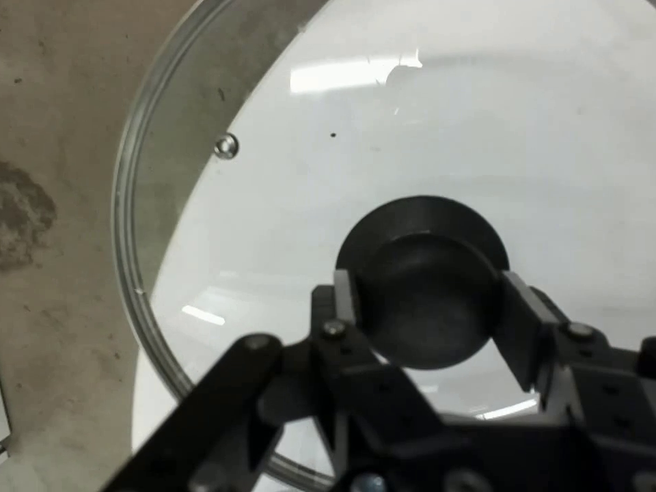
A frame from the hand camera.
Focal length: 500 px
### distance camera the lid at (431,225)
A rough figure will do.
Approximately 0.17m.

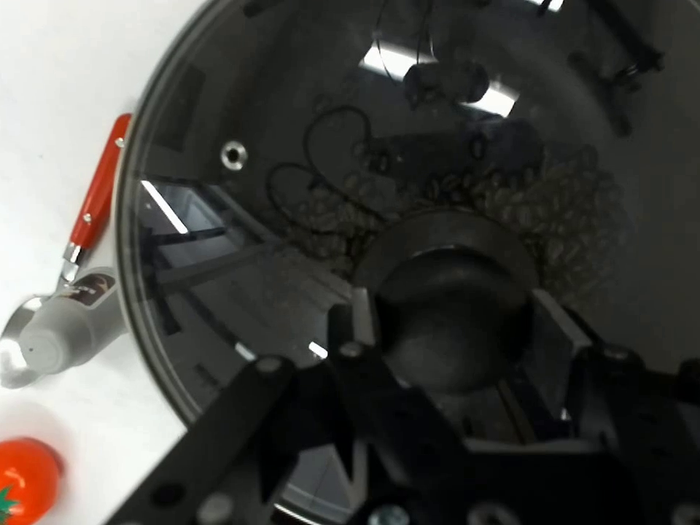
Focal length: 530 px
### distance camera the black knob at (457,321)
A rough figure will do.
Approximately 0.16m.

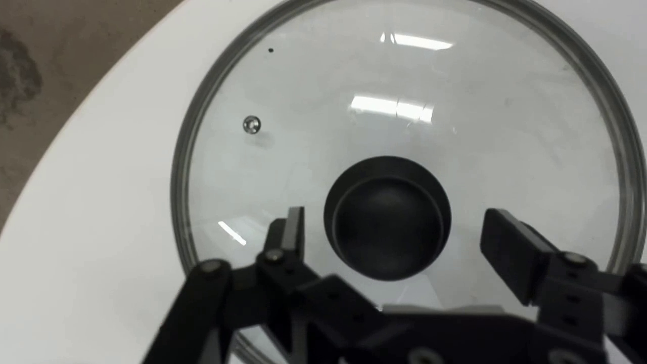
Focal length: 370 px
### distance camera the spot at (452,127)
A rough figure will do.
Approximately 0.20m.

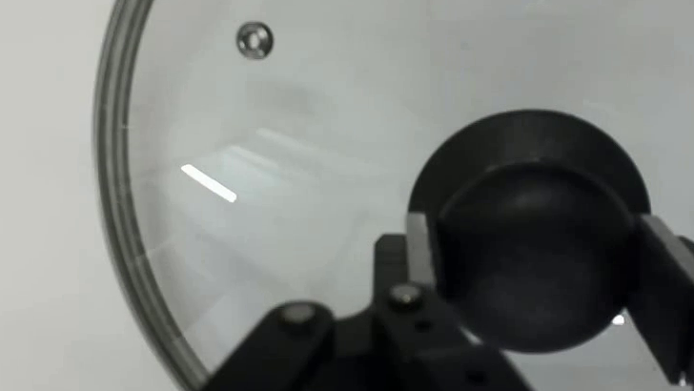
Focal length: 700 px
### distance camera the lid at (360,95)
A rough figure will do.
Approximately 0.23m.

